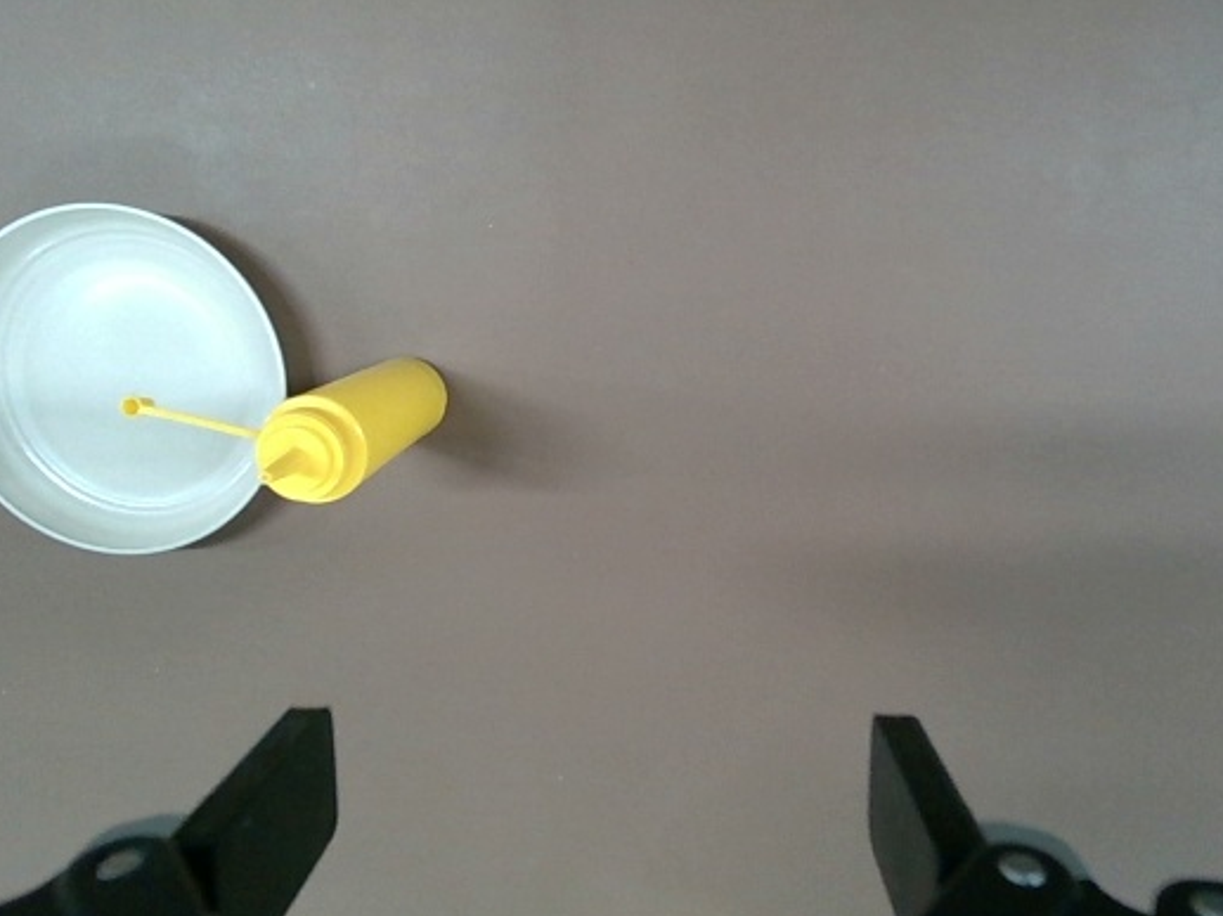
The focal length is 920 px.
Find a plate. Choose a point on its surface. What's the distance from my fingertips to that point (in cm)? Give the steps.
Where the fingertips would meet: pixel (610, 735), depth ≈ 16.4 cm
Plate: pixel (93, 304), depth ≈ 51.9 cm
Forward = object depth - fingertip depth = 51.9 - 16.4 = 35.5 cm
Right of the fingertips ≈ -31.9 cm
Down from the fingertips ≈ -11.5 cm
Straight-line distance = sqrt(forward^2 + right^2 + down^2) = sqrt(35.5^2 + (-31.9)^2 + (-11.5)^2) = 49.1 cm
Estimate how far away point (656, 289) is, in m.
0.514
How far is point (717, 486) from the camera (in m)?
0.533
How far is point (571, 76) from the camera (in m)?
0.497
